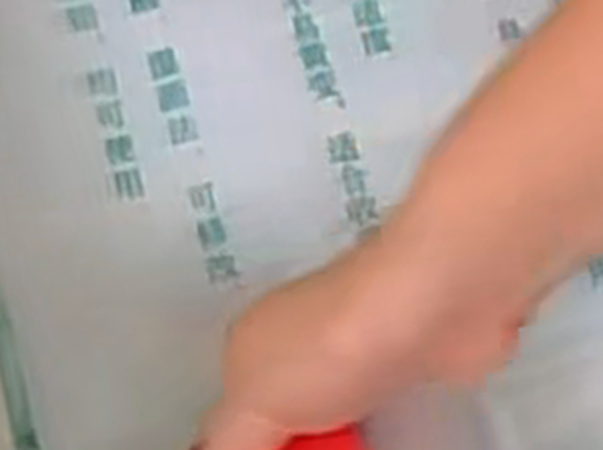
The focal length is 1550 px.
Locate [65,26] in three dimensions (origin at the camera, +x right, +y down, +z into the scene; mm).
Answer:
(-96, -81, 653)

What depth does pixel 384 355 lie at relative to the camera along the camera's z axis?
40.2 cm

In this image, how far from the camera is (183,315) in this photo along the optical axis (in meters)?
0.59

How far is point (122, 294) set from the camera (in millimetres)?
603

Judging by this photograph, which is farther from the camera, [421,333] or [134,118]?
[134,118]

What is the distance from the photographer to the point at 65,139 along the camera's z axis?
2.075 ft

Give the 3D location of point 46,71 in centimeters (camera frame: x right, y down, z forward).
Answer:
(-10.3, -6.2, 64.6)

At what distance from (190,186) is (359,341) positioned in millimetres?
227

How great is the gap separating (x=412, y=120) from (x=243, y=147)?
0.07 m

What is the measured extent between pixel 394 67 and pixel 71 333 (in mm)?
165

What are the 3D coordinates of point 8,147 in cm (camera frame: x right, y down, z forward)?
(-11.7, -3.0, 63.7)

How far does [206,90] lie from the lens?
0.63m

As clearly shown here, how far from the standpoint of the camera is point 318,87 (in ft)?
2.06

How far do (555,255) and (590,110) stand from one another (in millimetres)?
46

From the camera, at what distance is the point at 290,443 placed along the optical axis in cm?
43.2

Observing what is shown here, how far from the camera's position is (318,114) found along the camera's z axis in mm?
622

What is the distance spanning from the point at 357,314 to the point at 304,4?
0.27 meters

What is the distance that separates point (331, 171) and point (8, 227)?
5.09 inches

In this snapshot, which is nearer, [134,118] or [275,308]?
[275,308]

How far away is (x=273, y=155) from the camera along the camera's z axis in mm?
618
